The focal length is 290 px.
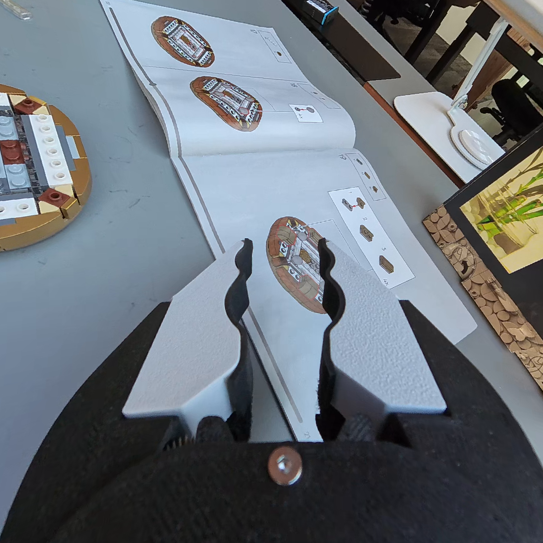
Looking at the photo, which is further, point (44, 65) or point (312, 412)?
point (44, 65)

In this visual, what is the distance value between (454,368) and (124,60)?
293mm

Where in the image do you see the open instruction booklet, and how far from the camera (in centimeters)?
(244, 132), 21.4 centimeters

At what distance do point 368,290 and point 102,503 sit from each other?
0.083 m

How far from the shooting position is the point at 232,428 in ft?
0.450

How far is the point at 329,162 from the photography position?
25.1 cm

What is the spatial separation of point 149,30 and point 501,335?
0.392 metres

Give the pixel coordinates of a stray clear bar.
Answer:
[6,2]

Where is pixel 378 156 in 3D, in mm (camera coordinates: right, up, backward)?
(111, 118, -285)

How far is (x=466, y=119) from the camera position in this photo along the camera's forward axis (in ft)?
1.341

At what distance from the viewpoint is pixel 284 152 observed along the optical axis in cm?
23.9

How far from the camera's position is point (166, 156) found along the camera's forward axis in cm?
19.8

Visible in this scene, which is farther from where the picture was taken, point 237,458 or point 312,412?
point 312,412

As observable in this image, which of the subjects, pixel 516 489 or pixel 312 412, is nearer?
pixel 516 489

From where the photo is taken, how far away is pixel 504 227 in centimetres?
20.2

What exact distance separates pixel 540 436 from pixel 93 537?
0.891ft

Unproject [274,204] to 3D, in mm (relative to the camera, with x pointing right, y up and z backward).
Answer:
(4, 49, -209)

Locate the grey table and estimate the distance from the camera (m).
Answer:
(78, 331), 0.137 m

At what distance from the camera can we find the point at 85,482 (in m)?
0.055

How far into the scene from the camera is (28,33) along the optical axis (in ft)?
0.684
